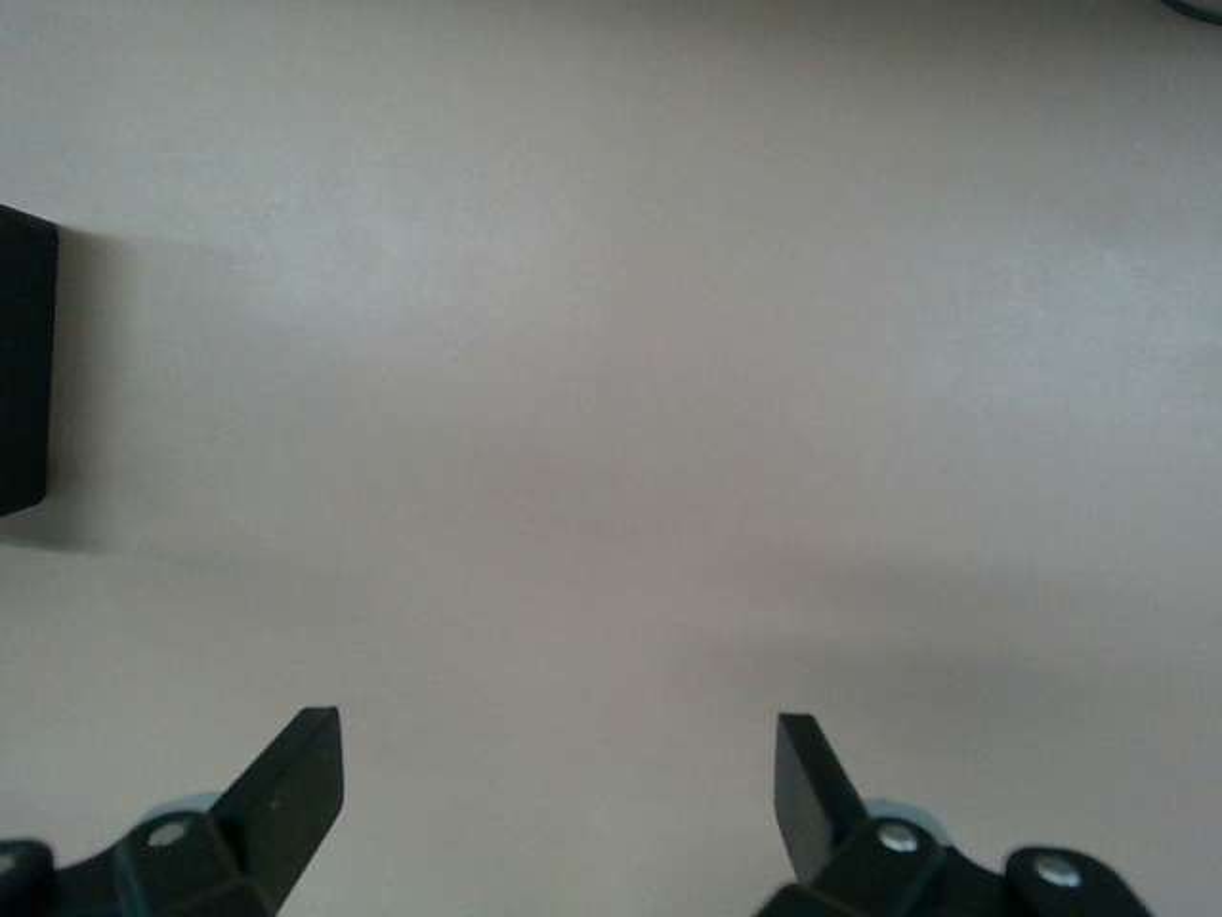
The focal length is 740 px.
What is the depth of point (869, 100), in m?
0.535
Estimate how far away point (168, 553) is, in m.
0.592
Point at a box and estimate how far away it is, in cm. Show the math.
Pixel: (25, 365)
Edges: (29, 214), (29, 507)
Apparent size = 507 - 214 = 293 px
Physical size ~ 22.1 cm
Depth = focal length * physical size / apparent size = 740 * 22.1 / 293 = 55.8 cm
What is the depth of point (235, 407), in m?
0.576
